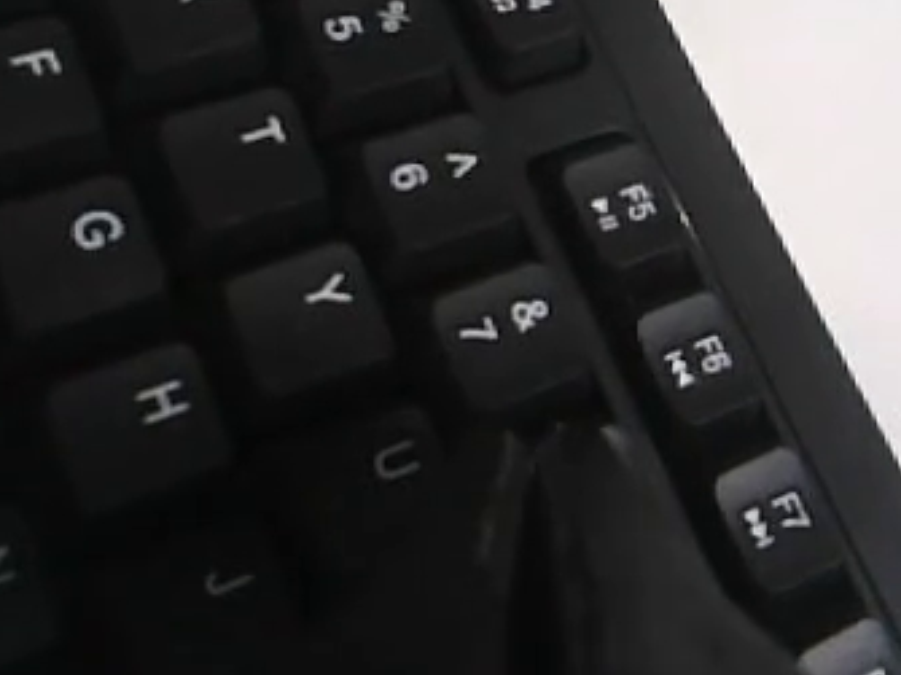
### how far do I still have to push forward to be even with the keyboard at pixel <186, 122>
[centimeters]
3.2cm

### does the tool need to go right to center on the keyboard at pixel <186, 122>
no

